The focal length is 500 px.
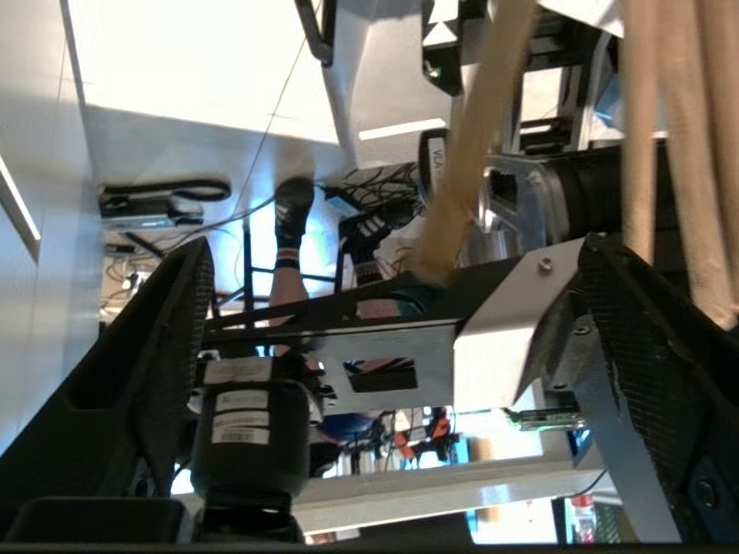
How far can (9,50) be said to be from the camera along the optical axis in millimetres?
474

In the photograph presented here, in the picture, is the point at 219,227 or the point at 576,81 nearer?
the point at 576,81

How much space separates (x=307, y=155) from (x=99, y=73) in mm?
494

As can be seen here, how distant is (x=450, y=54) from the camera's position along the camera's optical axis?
641 millimetres

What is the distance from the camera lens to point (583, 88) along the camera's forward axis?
659 millimetres

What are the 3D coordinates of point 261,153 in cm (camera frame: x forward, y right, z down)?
(123.3, -27.0, -30.6)

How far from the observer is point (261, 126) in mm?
1127

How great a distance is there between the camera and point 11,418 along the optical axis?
0.53m

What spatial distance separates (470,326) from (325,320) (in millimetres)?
98

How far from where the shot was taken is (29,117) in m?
0.56

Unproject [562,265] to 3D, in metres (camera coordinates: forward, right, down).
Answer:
(0.340, 0.129, -0.008)

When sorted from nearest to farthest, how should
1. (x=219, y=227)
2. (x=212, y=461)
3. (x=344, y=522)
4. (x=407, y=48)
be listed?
(x=212, y=461)
(x=407, y=48)
(x=344, y=522)
(x=219, y=227)

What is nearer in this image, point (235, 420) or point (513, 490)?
point (235, 420)

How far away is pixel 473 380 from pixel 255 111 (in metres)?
0.89

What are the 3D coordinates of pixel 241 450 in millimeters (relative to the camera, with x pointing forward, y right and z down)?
(332, -87, 118)

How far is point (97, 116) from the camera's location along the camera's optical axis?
1.03 metres

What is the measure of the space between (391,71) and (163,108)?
626 mm

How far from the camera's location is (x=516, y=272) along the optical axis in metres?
0.34

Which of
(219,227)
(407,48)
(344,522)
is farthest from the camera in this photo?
(219,227)

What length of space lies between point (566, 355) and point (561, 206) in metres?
0.12

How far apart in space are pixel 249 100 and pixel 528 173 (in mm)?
755

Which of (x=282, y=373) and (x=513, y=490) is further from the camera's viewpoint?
(x=513, y=490)

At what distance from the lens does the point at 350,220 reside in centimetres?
155.5
